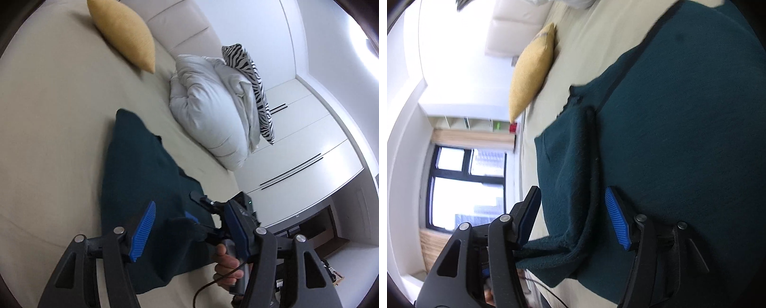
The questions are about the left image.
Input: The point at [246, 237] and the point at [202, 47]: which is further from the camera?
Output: the point at [202, 47]
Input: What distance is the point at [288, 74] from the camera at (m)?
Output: about 1.76 m
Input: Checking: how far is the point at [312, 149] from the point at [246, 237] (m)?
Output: about 2.07 m
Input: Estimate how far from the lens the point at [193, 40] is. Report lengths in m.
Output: about 1.18 m
